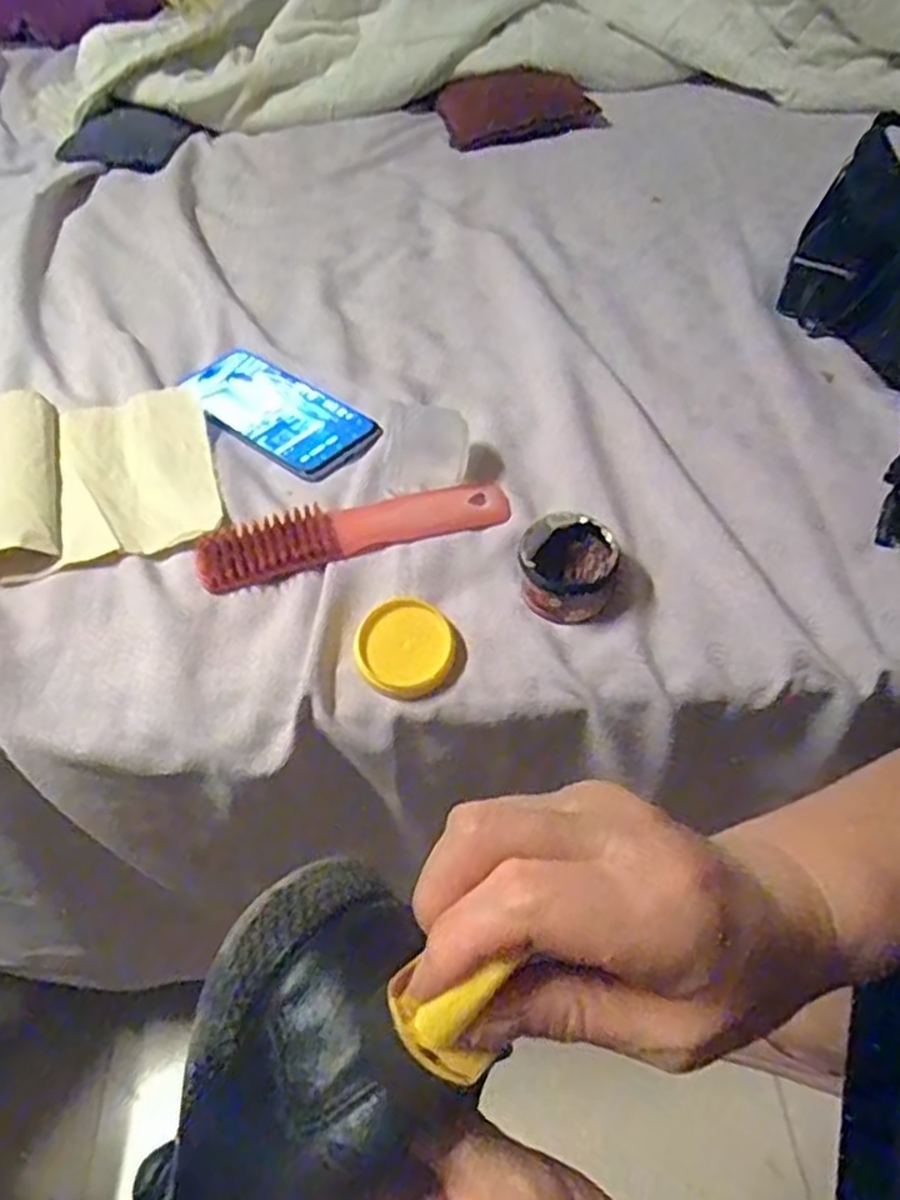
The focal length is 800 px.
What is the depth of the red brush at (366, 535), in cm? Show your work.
Edge pixels: (197, 570), (503, 491)
True size across the view ≈ 19.5 cm
Size in the image = √((503 − 197)² + (570 − 491)²) = 316 px
Depth = focal length × true size ÷ size in the image = 800 × 19.5 ÷ 316 = 49.4 cm
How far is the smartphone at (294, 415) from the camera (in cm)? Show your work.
Edge pixels: (201, 369), (352, 459)
True size across the view ≈ 12.9 cm
Size in the image = √((352 − 201)² + (459 − 369)²) = 176 px
Depth = focal length × true size ÷ size in the image = 800 × 12.9 ÷ 176 = 58.6 cm
